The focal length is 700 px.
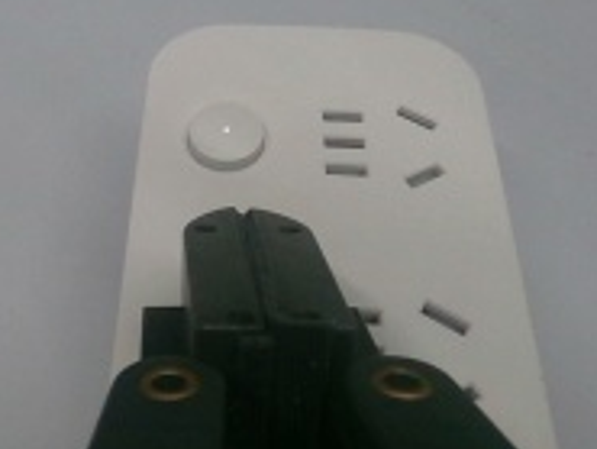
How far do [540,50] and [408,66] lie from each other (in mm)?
71

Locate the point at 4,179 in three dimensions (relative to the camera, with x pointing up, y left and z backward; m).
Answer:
(0.011, 0.071, -0.160)

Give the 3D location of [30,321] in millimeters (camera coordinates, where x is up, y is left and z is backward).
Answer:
(-21, 57, -143)

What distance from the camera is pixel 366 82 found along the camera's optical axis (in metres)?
0.15

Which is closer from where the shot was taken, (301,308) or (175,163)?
(301,308)

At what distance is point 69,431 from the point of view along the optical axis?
0.13 m

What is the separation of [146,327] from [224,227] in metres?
0.02

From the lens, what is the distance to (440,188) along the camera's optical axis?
0.14 m

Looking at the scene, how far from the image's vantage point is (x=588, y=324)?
164 mm

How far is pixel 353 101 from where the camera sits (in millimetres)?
148

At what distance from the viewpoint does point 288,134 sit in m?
0.14

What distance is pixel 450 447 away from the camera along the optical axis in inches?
2.56

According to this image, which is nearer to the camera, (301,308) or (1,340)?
(301,308)

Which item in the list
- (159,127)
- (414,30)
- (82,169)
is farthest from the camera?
(414,30)

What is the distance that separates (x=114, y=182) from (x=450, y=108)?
0.08 meters

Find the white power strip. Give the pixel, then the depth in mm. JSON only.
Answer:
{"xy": [337, 82], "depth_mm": 150}

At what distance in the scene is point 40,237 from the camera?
15.4 centimetres
